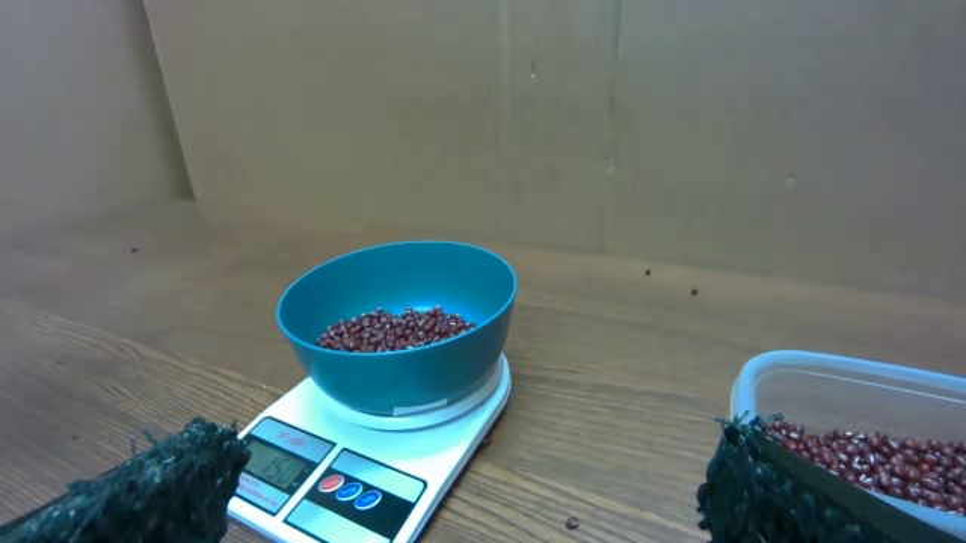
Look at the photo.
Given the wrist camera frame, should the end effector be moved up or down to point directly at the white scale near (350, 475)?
Down
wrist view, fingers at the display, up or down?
Down
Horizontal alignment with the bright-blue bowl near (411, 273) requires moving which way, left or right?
Left
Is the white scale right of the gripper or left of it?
Left
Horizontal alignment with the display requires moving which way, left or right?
Left
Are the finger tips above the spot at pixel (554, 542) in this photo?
Yes
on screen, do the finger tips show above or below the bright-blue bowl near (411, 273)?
Below
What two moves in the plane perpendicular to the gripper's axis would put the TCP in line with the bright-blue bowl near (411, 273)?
6.1 cm to the left, 11.0 cm down
